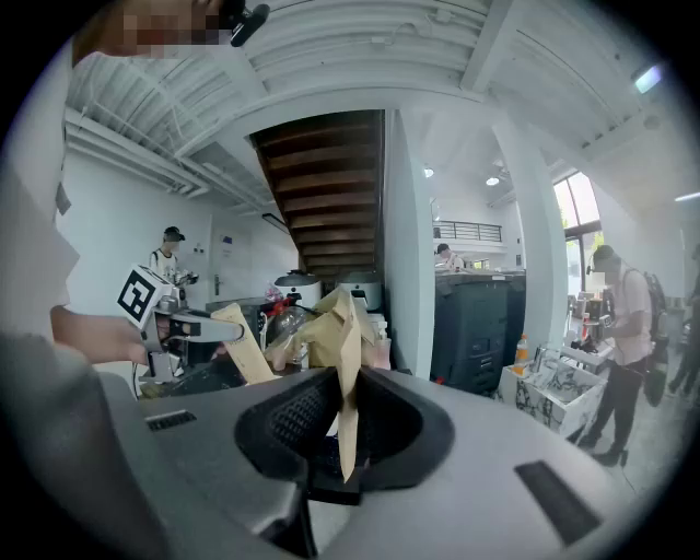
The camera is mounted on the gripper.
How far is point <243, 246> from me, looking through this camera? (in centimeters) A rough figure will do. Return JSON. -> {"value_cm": 287}
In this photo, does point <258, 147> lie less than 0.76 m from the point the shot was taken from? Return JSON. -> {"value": false}
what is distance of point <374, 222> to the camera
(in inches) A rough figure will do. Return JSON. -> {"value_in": 82}
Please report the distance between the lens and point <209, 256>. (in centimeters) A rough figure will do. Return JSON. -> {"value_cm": 211}
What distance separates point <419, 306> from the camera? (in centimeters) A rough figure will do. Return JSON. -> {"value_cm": 94}
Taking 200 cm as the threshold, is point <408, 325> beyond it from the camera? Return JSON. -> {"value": false}
